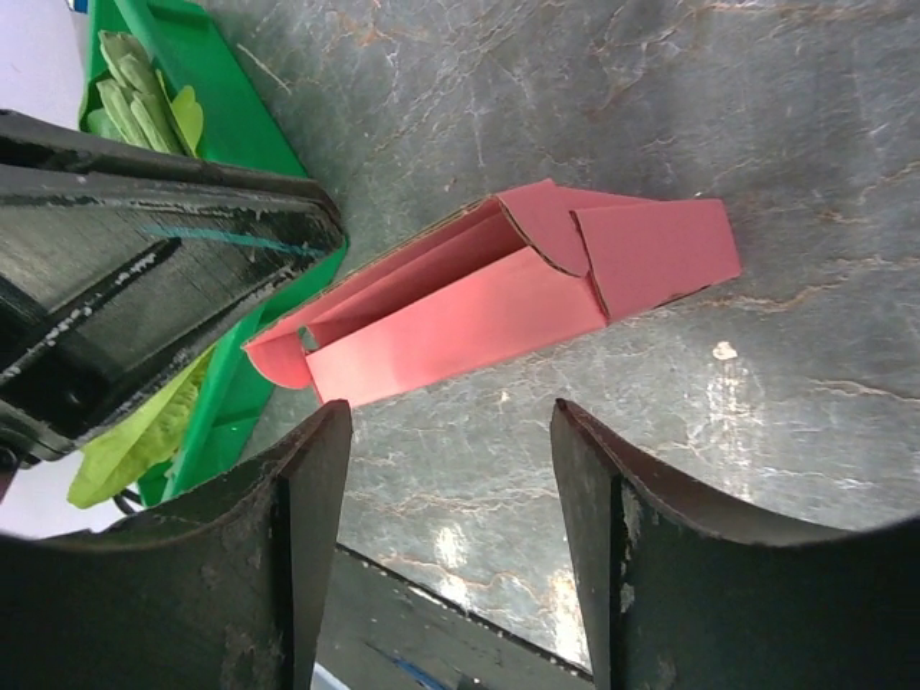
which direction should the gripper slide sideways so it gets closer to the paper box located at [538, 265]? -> right
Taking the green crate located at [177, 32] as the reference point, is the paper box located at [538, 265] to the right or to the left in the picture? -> right
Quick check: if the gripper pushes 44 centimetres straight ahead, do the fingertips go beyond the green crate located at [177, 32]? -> yes
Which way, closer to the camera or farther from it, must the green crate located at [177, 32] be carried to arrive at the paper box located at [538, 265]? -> closer
